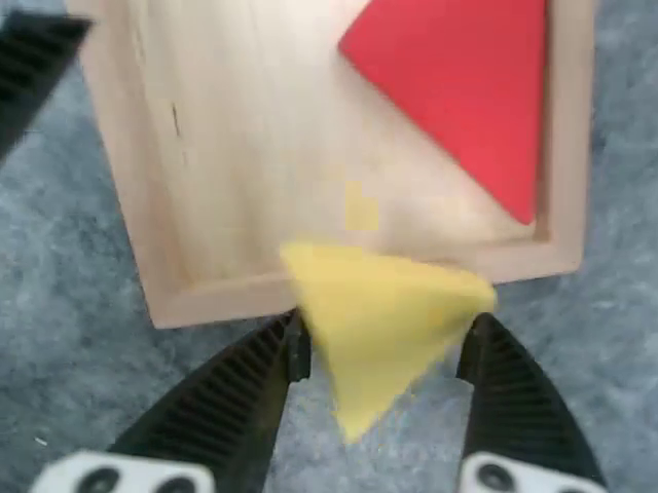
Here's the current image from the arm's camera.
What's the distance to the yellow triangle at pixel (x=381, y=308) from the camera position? approx. 108 mm
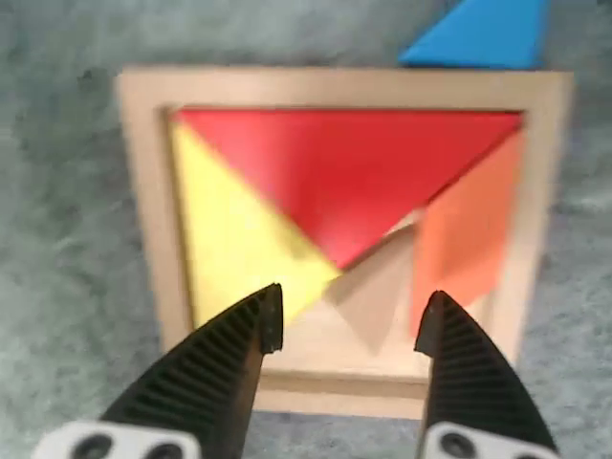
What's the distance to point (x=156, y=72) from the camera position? approx. 121 mm
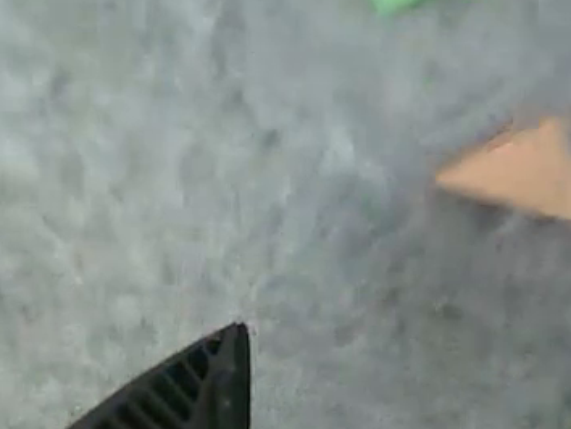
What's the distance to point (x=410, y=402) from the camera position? approx. 193 mm
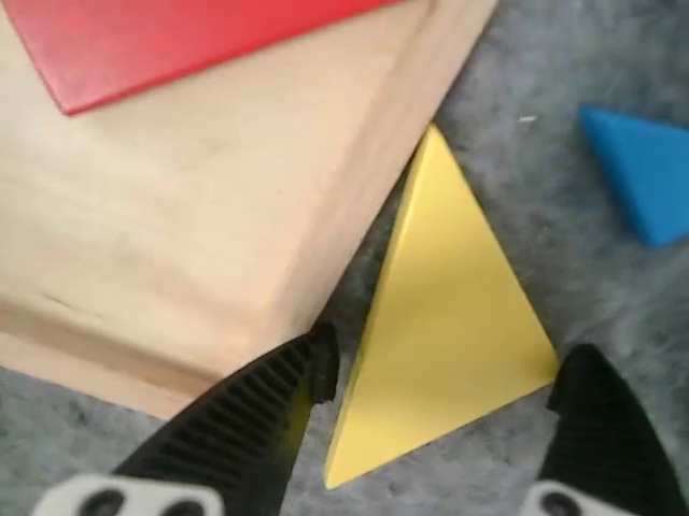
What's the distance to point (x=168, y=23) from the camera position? approx. 91 mm
